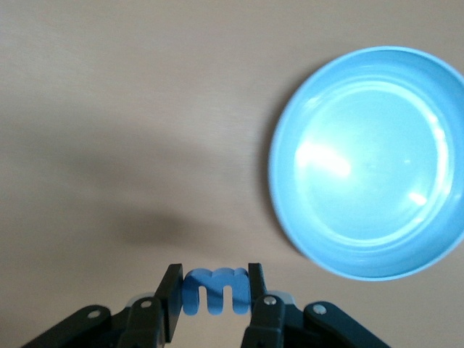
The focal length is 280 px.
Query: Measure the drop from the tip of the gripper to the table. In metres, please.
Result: 0.085 metres
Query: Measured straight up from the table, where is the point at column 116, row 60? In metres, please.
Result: 0.000 metres
